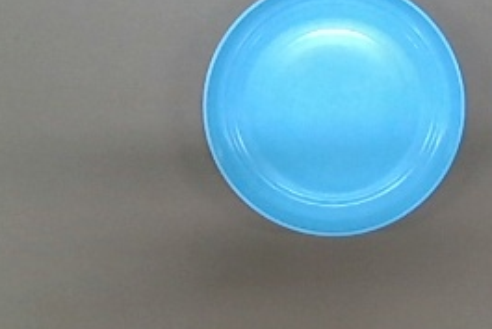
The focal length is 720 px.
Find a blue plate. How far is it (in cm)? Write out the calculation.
Position in the image: (336, 93)
Edge pixels: (203, 106), (463, 106)
Size in pixels = 463 − 203 = 260 px
True size ≈ 19.6 cm
Distance from the camera = focal length × true size ÷ size in pixels = 720 × 19.6 ÷ 260 = 54.3 cm
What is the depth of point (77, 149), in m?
0.57
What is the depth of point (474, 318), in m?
0.60
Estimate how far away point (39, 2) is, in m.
0.55
